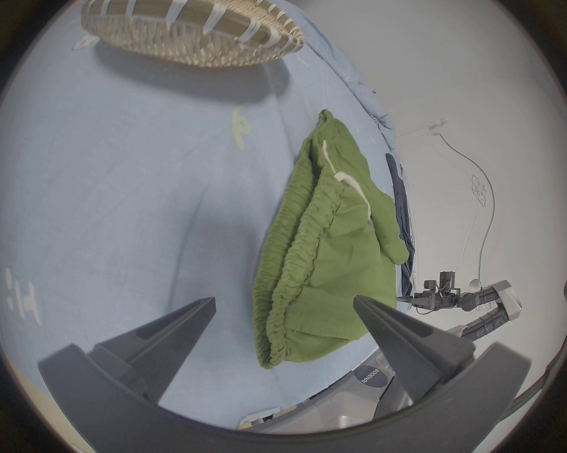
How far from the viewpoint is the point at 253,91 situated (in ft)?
0.470

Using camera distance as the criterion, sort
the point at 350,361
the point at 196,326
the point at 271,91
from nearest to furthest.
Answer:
1. the point at 196,326
2. the point at 271,91
3. the point at 350,361

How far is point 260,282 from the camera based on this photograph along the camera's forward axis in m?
0.114

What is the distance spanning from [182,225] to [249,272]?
6.1 cm

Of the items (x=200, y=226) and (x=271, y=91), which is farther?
(x=271, y=91)

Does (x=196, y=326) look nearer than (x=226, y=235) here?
Yes

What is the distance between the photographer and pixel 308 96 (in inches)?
8.85

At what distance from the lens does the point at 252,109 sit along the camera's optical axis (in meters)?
0.140

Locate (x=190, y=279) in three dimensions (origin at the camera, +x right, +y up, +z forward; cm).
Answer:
(-6.1, -3.5, 8.7)

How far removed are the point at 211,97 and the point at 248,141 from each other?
0.193 feet

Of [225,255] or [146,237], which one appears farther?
[225,255]

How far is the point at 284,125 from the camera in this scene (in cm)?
16.9

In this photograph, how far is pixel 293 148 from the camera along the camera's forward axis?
0.568 feet

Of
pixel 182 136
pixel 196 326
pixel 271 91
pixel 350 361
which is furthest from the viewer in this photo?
pixel 350 361

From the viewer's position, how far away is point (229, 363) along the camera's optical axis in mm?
88

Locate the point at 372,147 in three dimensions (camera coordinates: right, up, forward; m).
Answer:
(0.325, 0.288, 0.475)

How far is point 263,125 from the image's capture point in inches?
5.81

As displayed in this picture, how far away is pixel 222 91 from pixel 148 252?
0.161 metres

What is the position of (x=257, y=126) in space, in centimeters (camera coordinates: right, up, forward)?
(-2.8, 10.6, 14.3)

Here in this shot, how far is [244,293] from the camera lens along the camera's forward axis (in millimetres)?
110

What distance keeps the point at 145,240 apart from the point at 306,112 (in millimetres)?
262

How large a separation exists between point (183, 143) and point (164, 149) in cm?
1.5

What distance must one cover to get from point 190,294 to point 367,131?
27.14 inches
